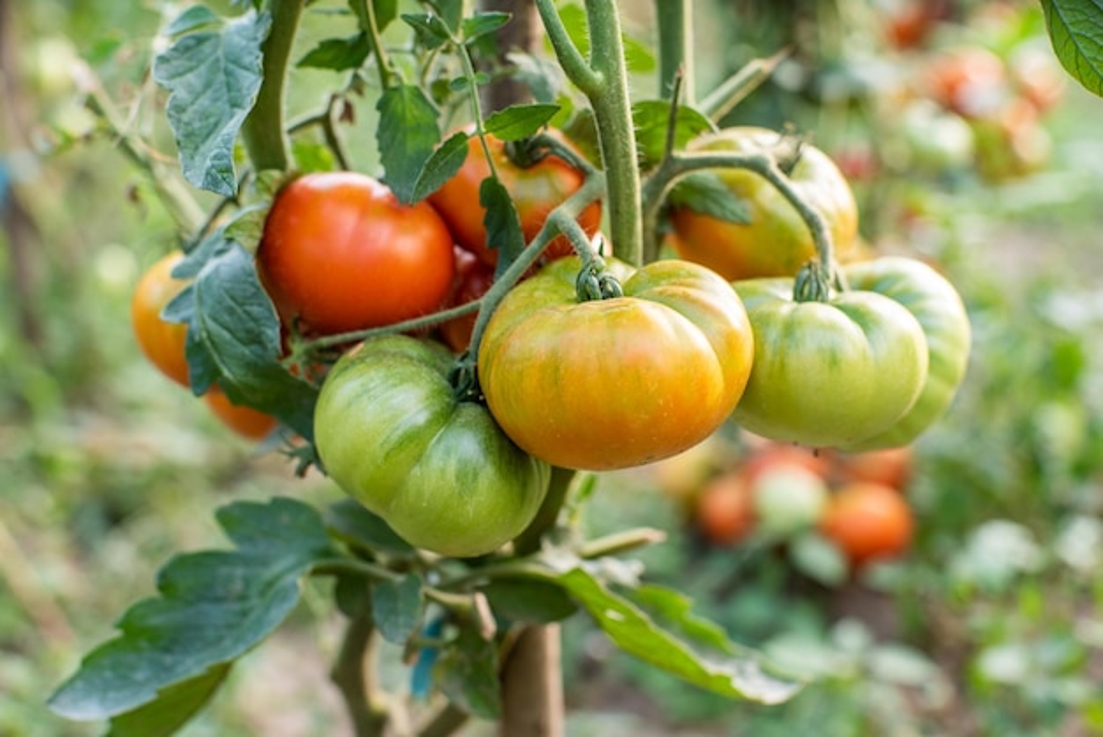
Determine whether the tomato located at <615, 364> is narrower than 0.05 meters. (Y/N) N
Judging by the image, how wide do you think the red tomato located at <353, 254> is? about 0.067 meters
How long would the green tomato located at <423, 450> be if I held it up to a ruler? about 0.080 meters
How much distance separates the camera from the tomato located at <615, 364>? about 0.538 meters
